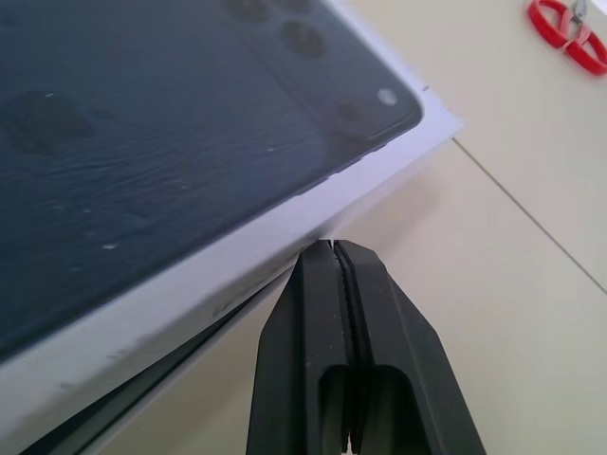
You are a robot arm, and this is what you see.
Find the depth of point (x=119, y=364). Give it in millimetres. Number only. 64
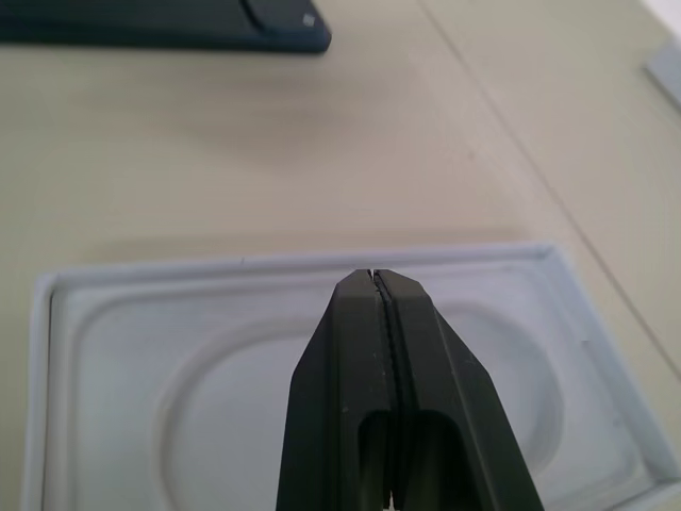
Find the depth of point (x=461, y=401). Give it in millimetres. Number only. 59
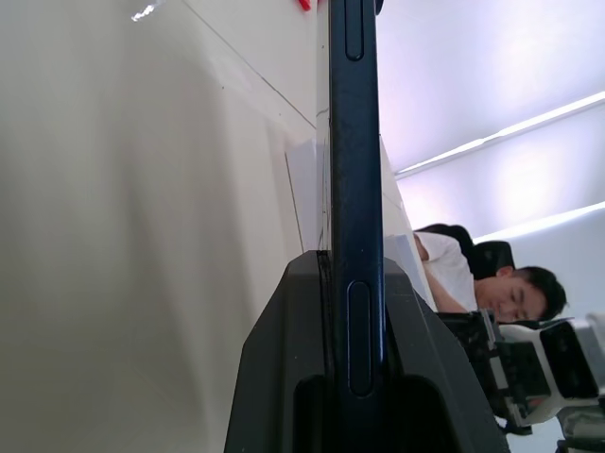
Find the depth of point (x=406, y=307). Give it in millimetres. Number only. 70
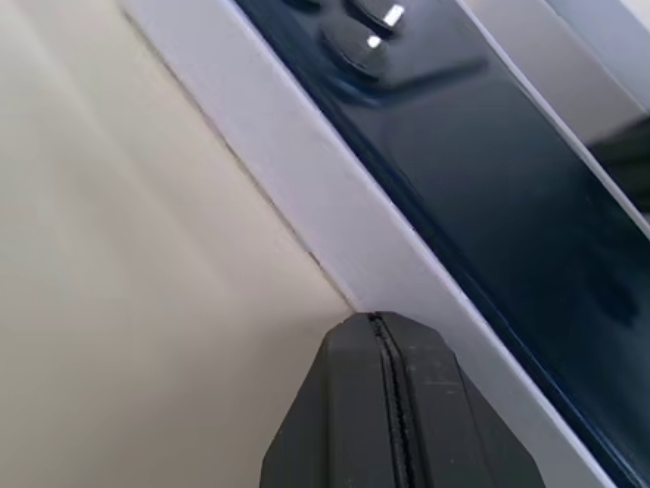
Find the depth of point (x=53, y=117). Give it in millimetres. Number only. 97
